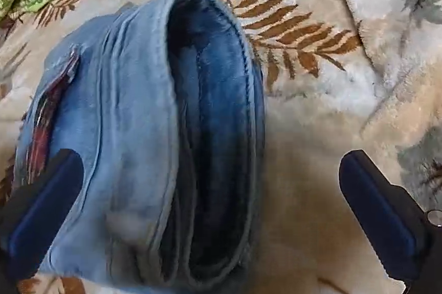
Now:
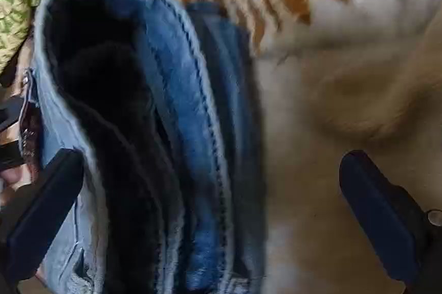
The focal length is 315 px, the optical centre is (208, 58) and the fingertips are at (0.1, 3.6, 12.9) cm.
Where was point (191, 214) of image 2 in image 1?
[205, 198]
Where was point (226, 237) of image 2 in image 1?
[247, 218]
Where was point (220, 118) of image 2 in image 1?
[256, 123]
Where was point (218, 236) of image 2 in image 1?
[239, 217]
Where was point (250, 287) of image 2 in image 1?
[251, 262]
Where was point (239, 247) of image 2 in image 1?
[252, 228]
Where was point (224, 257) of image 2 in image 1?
[241, 235]
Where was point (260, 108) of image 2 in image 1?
[265, 127]
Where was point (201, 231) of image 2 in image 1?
[216, 214]
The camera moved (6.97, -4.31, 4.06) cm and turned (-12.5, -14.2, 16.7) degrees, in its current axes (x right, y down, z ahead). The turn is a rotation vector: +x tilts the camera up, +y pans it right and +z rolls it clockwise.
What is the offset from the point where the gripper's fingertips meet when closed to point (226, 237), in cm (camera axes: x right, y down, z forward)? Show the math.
In image 1: (247, 218)
Lens distortion: large, but it has little effect on this depth
Corrected for the turn = (247, 218) rotated by (12.5, 14.2, -16.7) degrees = (359, 120)
Shift in x = 359 - 226 = 133 px
Pixels from centre = 359 - 208 = 151 px
Depth = (focal length × move right - pixels from centre × move ahead) / shift = (315 × 6.97 - 151 × 4.06) / 133 = (2195.55 - 613.06) / 133 = 1582.49 / 133 = 11.9 cm
Right of the camera ≈ 0.8 cm
Down from the camera ≈ 7.6 cm
Offset = (right, down, depth) - fingertips = (0.8, 7.6, 11.9) - (0.1, 3.6, 12.9) = (0.7, 4.0, -1.0) cm
Between the fingers? no
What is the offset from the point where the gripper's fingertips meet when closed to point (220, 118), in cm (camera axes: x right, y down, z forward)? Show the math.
In image 1: (256, 123)
Lens distortion: small
Corrected for the turn = (256, 123) rotated by (12.5, 14.2, -16.7) degrees = (346, 27)
Shift in x = 346 - 220 = 126 px
Pixels from centre = 346 - 208 = 138 px
Depth = (focal length × move right - pixels from centre × move ahead) / shift = (315 × 6.97 - 138 × 4.06) / 126 = (2195.55 - 560.28) / 126 = 1635.27 / 126 = 13.0 cm
Right of the camera = (x - centre x) × depth / focal length = (220 - 208) × 13.0 / 315 = 0.5 cm
Down from the camera = (y - centre y) × depth / focal length = (118 - 58) × 13.0 / 315 = 2.5 cm
Offset = (right, down, depth) - fingertips = (0.5, 2.5, 13.0) - (0.1, 3.6, 12.9) = (0.4, -1.1, 0.1) cm
Between the fingers? maybe
